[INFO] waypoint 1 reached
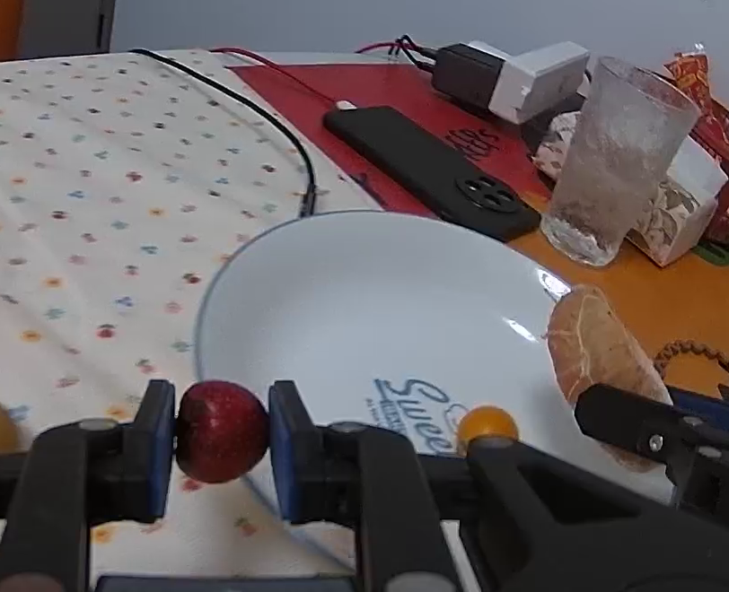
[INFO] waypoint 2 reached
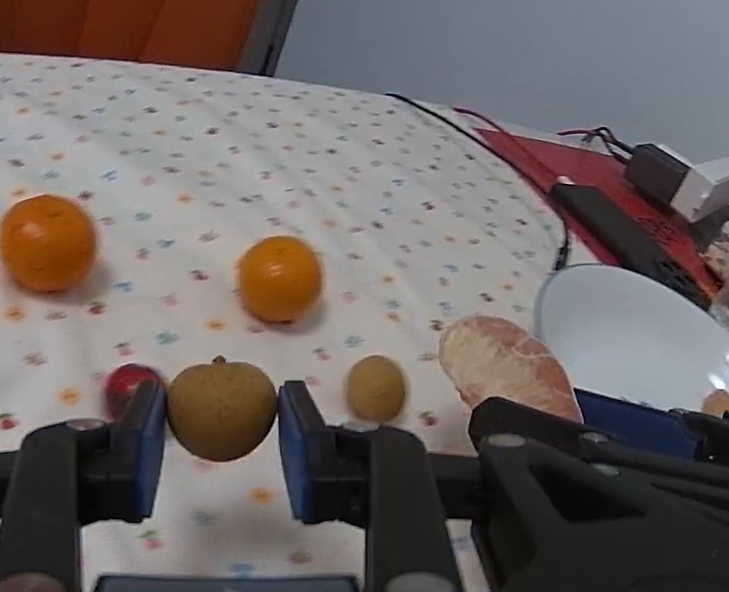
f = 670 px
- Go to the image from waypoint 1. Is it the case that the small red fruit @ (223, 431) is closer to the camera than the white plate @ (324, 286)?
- yes
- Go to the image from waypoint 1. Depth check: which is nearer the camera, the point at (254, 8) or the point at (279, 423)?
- the point at (279, 423)
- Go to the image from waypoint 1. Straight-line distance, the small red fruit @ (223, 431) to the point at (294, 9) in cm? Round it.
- around 120 cm
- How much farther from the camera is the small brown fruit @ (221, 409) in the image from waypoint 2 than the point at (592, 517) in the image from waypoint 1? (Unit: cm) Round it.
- 6 cm
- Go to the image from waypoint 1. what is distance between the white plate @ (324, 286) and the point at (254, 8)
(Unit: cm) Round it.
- around 116 cm
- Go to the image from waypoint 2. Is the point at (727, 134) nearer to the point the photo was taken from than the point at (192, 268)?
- no
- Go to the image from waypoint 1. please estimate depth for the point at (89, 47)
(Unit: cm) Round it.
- around 182 cm
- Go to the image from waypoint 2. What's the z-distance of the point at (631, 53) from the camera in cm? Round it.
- around 98 cm
